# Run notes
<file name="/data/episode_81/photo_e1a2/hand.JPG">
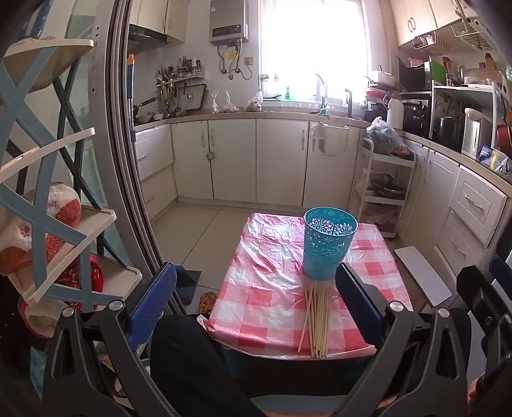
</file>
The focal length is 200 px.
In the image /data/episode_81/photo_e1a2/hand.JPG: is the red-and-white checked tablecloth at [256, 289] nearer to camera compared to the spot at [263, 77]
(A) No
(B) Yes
B
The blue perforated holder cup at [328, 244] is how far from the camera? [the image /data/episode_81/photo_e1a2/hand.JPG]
0.4 meters
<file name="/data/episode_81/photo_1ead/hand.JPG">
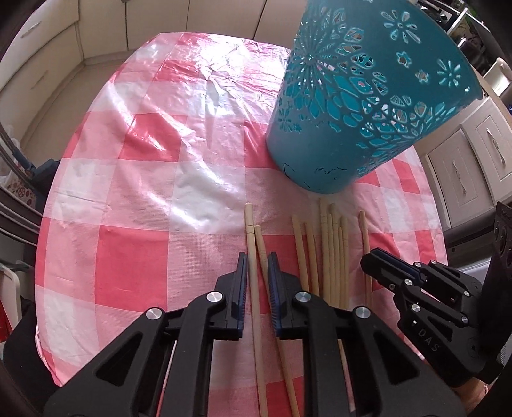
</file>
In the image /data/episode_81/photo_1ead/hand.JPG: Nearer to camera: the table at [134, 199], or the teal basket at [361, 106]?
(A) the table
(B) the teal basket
B
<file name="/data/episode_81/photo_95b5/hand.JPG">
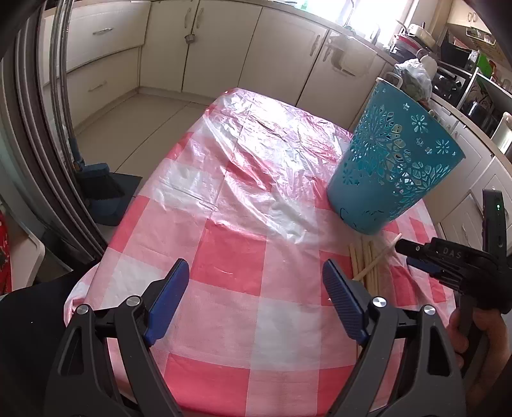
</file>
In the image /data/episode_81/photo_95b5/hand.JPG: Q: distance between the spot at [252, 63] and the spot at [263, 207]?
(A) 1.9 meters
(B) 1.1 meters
B
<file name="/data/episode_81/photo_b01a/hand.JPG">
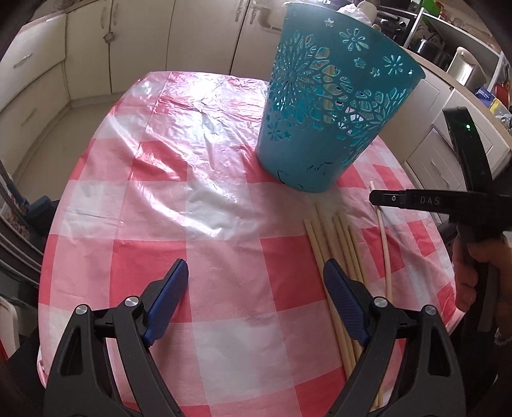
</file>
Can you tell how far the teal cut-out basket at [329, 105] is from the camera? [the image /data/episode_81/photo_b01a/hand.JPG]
0.1 meters
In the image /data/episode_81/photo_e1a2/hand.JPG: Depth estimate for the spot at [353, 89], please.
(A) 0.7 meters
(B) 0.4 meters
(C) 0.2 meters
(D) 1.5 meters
D
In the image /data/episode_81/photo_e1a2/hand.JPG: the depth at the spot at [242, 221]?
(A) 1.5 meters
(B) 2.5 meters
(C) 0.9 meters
A
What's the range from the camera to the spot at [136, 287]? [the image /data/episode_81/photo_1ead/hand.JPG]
0.1 meters
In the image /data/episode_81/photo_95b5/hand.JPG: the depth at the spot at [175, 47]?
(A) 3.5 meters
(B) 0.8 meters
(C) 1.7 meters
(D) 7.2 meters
B
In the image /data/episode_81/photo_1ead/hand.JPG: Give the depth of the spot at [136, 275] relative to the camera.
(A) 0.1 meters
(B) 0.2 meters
A
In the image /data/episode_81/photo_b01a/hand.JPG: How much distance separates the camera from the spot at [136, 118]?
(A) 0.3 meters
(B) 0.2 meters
B
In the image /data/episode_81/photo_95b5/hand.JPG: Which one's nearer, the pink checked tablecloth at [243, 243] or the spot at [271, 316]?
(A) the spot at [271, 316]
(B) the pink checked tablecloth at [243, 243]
A
